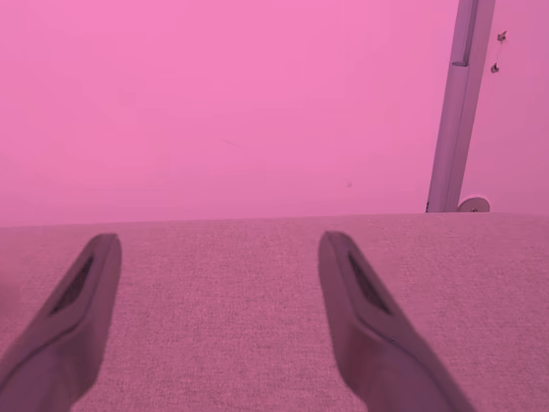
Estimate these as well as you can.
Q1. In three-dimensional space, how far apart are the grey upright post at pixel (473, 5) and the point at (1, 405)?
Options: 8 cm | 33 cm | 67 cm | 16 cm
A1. 67 cm

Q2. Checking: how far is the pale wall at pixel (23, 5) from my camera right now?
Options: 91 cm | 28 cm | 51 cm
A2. 51 cm

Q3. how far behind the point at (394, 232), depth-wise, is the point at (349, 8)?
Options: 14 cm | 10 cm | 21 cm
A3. 10 cm

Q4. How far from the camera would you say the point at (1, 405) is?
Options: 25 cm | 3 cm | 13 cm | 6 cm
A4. 6 cm

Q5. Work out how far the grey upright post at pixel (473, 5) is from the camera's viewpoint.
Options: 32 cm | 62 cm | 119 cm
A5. 62 cm

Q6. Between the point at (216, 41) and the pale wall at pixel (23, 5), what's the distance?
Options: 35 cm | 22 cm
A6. 22 cm

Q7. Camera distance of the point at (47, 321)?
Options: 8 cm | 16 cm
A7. 8 cm

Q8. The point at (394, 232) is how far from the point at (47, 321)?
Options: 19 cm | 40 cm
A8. 40 cm

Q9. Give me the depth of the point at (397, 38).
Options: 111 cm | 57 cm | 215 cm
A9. 57 cm

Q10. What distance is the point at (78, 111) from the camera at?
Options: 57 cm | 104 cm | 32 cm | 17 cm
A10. 57 cm

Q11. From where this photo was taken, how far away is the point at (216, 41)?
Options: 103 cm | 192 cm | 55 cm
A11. 55 cm

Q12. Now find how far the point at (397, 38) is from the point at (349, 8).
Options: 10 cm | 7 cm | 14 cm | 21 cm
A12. 7 cm

